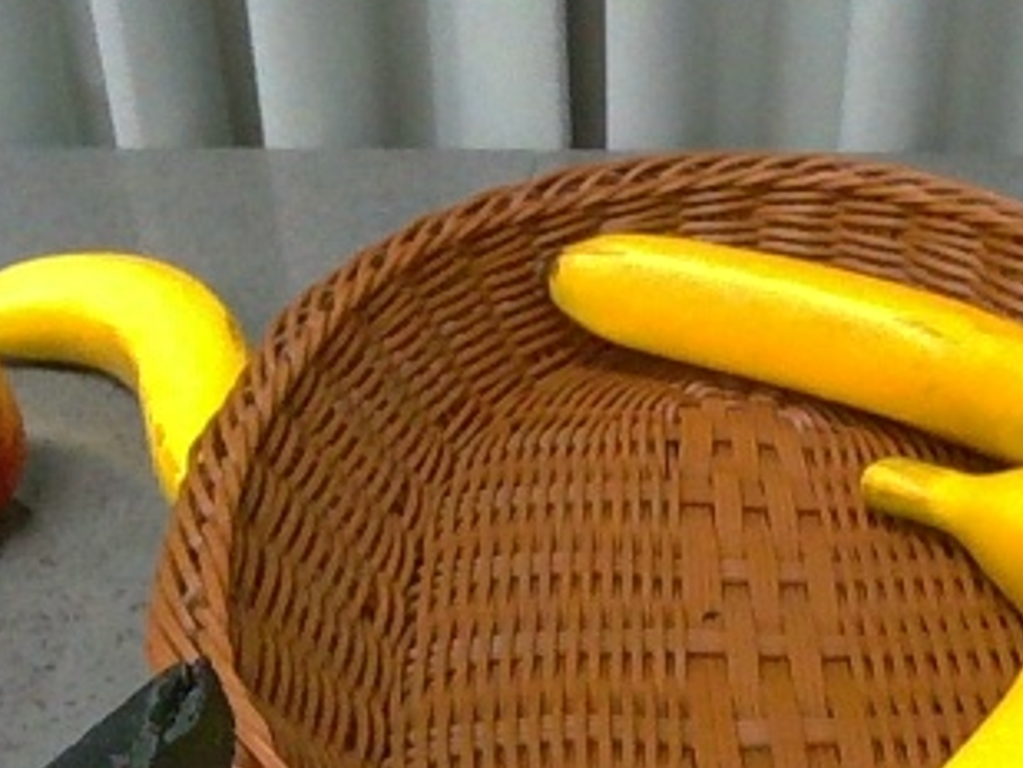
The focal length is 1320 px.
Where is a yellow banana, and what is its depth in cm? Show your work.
Pixel: (912, 355)
Endpoints: (824, 399), (861, 275)
Size in the image = sqrt((861 - 824)^2 + (399 - 275)^2) = 129 px
Physical size ≈ 3.8 cm
Depth = focal length * physical size / size in the image = 1320 * 3.8 / 129 = 38.9 cm
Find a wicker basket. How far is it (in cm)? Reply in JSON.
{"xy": [557, 607], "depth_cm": 32.7}
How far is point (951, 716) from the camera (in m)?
0.294
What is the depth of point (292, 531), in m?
0.298
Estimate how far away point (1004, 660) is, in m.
0.309
